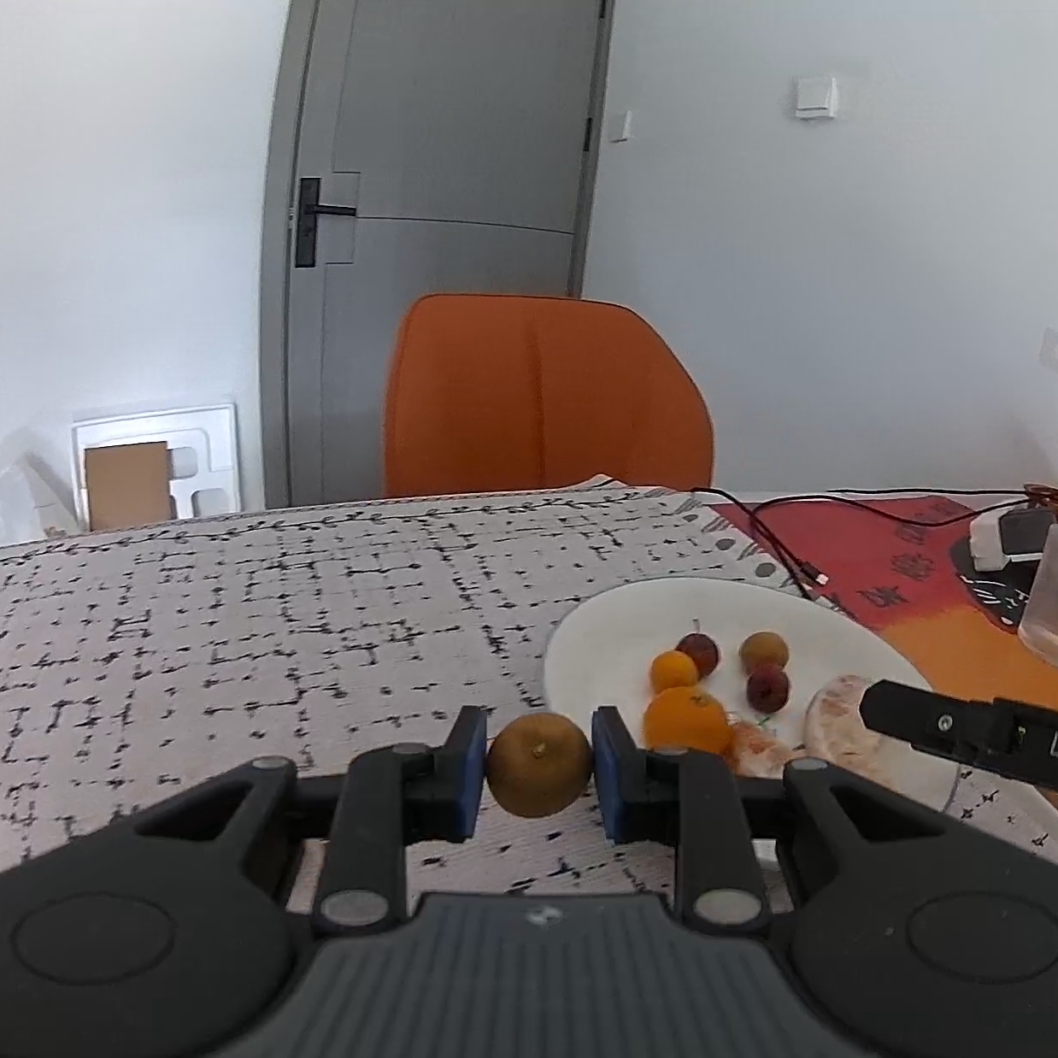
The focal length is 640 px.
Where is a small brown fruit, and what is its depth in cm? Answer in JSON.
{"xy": [538, 766], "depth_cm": 12.2}
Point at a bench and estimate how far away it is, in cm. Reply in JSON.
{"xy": [208, 616], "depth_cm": 33.6}
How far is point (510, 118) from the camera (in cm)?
137.4
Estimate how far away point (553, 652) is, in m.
0.286
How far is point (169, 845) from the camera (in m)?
0.063
